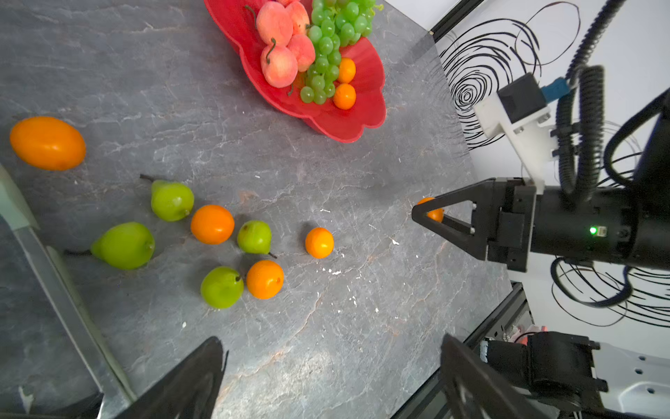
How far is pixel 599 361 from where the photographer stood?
30.8 centimetres

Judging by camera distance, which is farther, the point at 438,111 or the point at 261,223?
the point at 438,111

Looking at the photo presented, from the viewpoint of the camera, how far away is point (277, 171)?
10.75 inches

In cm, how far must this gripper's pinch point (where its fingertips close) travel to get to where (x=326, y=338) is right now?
18.2

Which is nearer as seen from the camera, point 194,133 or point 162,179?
point 162,179

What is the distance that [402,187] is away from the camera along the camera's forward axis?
416mm

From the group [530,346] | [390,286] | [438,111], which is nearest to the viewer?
[390,286]

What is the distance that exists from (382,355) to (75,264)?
0.309m

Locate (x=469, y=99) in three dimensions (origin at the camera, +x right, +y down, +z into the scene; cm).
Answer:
(40.5, -30.8, 68.9)

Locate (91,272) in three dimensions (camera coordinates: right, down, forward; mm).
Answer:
(-169, 40, 164)

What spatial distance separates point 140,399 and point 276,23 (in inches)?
12.43

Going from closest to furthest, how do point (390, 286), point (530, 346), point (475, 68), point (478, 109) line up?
point (478, 109) < point (390, 286) < point (530, 346) < point (475, 68)

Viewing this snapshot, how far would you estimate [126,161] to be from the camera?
0.191 metres

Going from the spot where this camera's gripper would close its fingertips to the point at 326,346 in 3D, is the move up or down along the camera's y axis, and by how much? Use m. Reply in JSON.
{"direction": "down", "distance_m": 0.087}

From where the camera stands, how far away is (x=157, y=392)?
0.214 feet

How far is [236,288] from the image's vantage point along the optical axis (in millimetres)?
188

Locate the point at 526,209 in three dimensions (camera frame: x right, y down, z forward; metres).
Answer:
(0.149, -0.001, 0.179)

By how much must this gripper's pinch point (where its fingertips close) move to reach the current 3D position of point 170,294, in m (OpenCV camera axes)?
(-0.129, 0.011, 0.092)

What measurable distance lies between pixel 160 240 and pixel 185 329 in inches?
2.76

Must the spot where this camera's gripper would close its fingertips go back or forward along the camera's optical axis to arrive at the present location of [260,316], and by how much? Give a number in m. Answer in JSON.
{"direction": "forward", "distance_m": 0.128}

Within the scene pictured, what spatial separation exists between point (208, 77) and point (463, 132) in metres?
0.710

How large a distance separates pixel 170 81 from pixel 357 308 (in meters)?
0.305

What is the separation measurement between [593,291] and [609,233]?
1.829 feet

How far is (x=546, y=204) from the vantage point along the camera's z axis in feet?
0.627

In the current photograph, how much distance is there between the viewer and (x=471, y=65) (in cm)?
67.9

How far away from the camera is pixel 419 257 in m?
0.396

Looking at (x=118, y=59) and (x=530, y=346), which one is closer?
(x=118, y=59)
